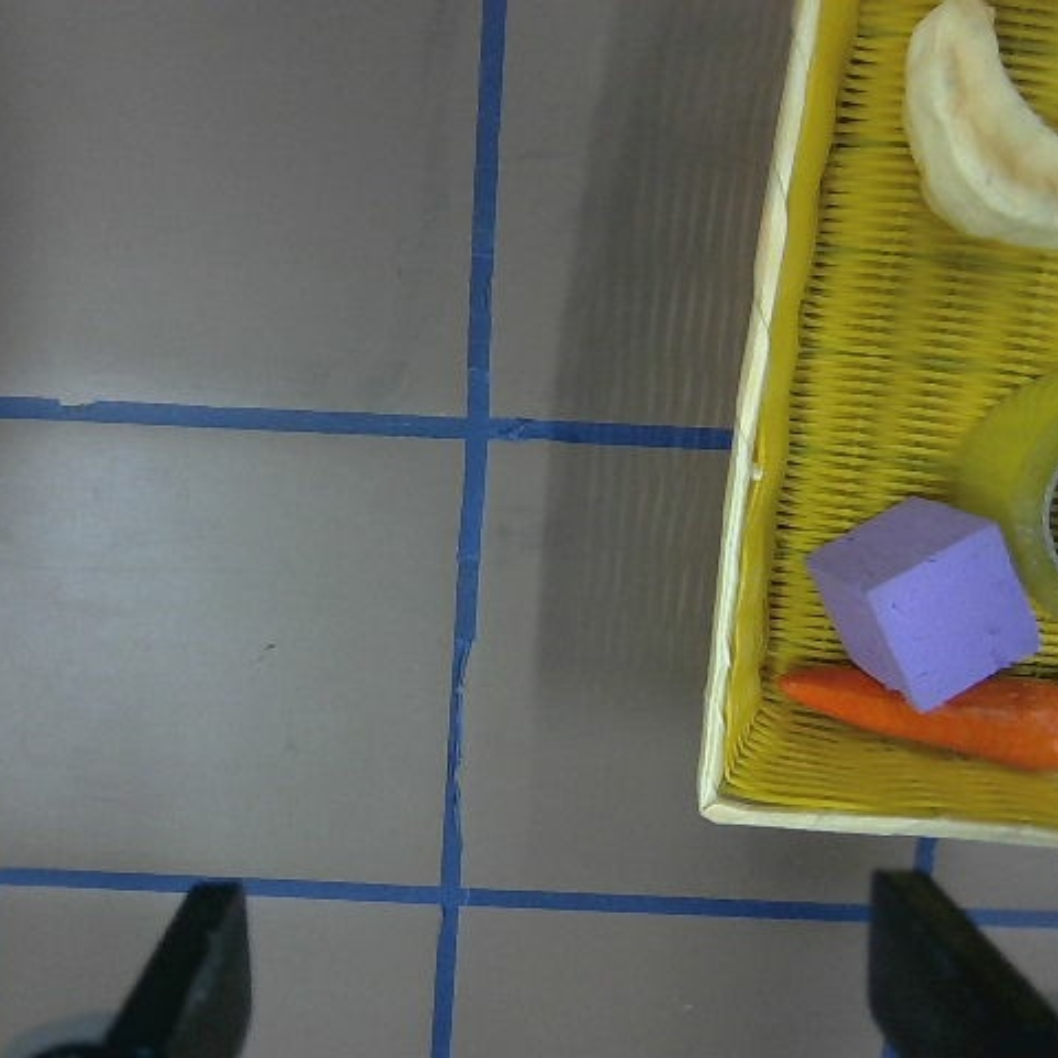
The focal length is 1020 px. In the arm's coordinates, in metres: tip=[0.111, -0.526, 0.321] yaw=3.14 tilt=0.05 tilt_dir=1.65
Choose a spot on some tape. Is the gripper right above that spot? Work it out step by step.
Tape: at (1012, 463)
Going straight down, the gripper lands at: (503, 546)
Error right in the picture ≈ 0.214 m
Error up in the picture ≈ 0.037 m
Picture right, in the arm's axes = (cos(yaw), sin(yaw)) = (cos(3.14), sin(3.14)) = (-1.000, 0.002)
Picture up, in the arm's axes = (-sin(yaw), cos(yaw)) = (-0.002, -1.000)
Move = error right × picture right + error up × picture up = 0.214 × (-1.000, 0.002) + 0.037 × (-0.002, -1.000) = (-0.214, -0.037) m
New position = tip + move = (0.111, -0.526) + (-0.214, -0.037) = (-0.103, -0.563) m
Length of the move = √((-0.214)² + (-0.037)²) = 0.217 m
Lined up (within 0.02 m)? 0.217 ≥ 0.02, so no
